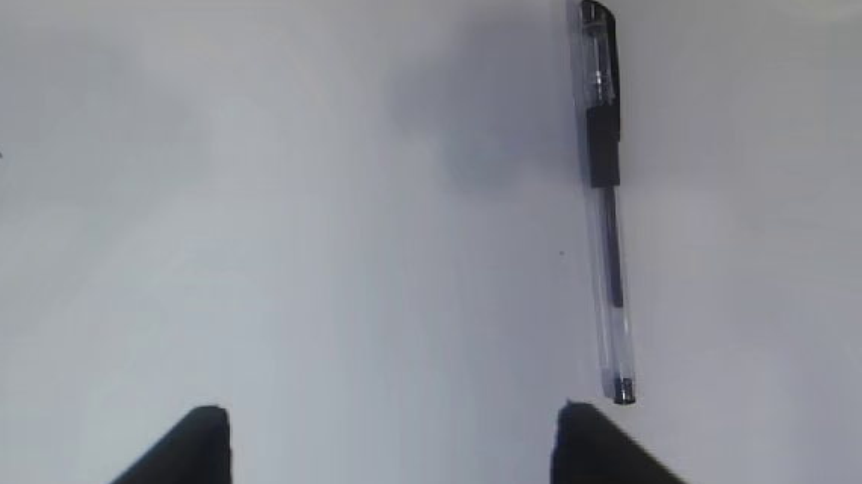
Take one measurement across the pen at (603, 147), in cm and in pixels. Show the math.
True span ~ 15.0 cm
Endpoints: (596, 1), (618, 404)
Span in pixels = sqrt((618 - 596)**2 + (404 - 1)**2) = 404 px
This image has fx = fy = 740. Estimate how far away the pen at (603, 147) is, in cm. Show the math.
Depth = focal length * true span / span in pixels = 740 * 15.0 / 404 = 27.5 cm
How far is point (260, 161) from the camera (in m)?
0.274
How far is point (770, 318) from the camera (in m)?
0.291
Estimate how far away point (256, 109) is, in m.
0.273
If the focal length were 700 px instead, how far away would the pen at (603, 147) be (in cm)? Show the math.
Depth = focal length * true span / span in pixels = 700 * 15.0 / 404 = 26.0 cm
